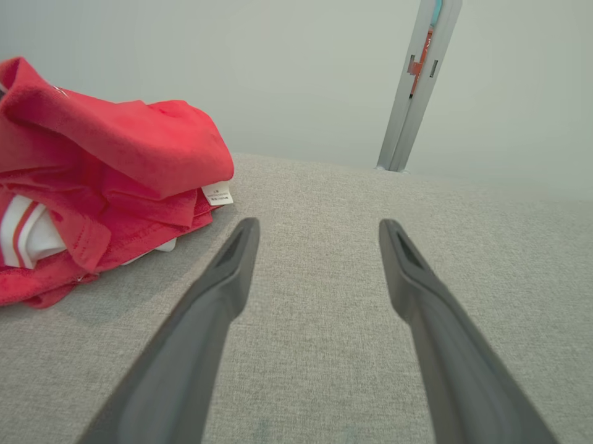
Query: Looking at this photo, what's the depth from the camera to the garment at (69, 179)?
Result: 7.8in
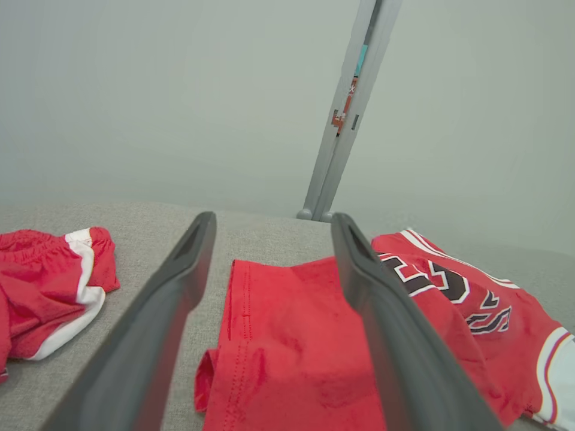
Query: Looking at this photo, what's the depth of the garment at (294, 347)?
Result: 8.2in
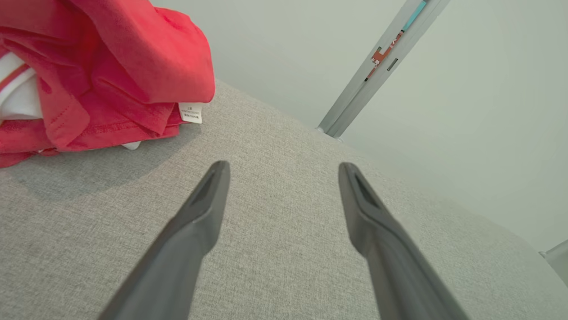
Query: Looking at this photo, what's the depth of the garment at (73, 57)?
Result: 6.8in
